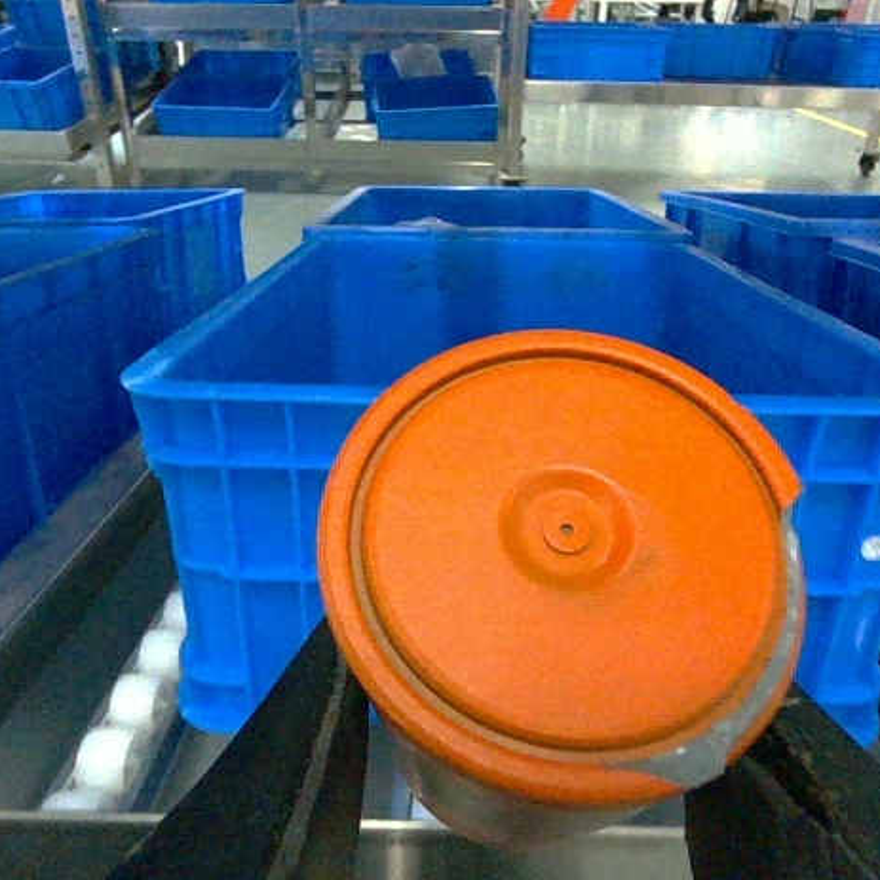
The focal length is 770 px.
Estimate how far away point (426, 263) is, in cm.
66.1
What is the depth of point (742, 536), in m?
0.065
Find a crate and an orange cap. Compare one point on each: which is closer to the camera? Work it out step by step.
Crate: at (251, 400), depth ≈ 26.7 cm
Orange cap: at (555, 514), depth ≈ 6.5 cm
Comparison: 6.5 < 26.7
Closer to the camera: orange cap
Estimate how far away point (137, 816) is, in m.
0.281
